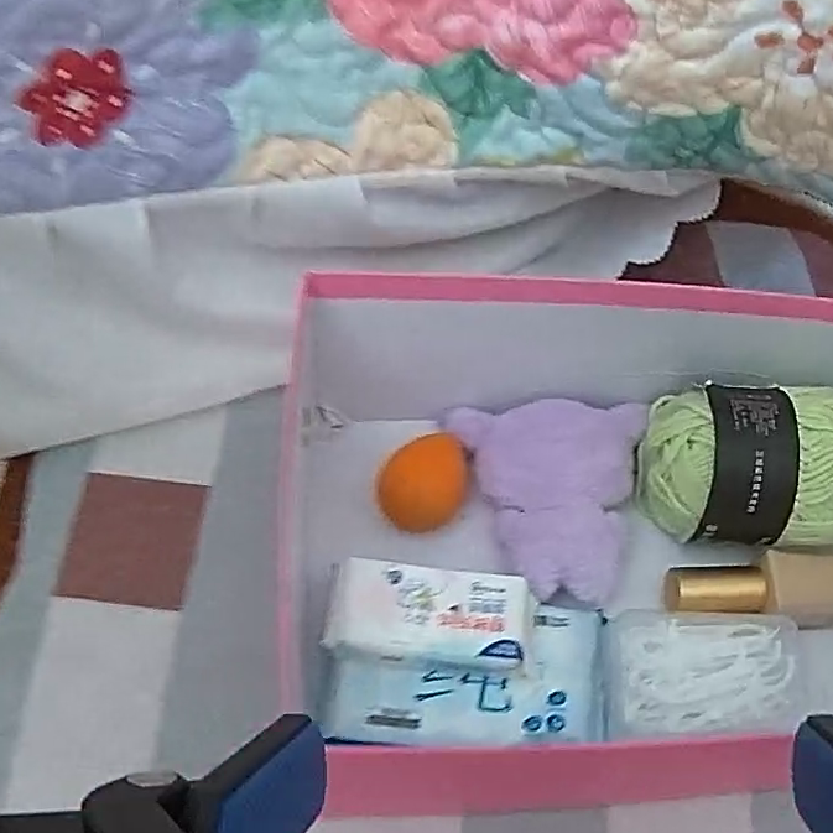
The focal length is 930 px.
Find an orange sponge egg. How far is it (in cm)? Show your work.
Pixel: (427, 480)
Edges: (379, 504), (468, 464)
Size in the image = sqrt((468 - 379)^2 + (504 - 464)^2) = 98 px
Physical size: about 4.5 cm
Distance from the camera = focal length * physical size / size in the image = 930 * 4.5 / 98 = 42.7 cm
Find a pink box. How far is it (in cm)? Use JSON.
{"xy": [386, 352], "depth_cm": 41.3}
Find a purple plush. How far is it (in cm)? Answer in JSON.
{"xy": [551, 463], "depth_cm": 42.8}
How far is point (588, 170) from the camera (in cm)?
42.0
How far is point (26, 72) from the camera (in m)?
0.29
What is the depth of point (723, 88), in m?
0.35
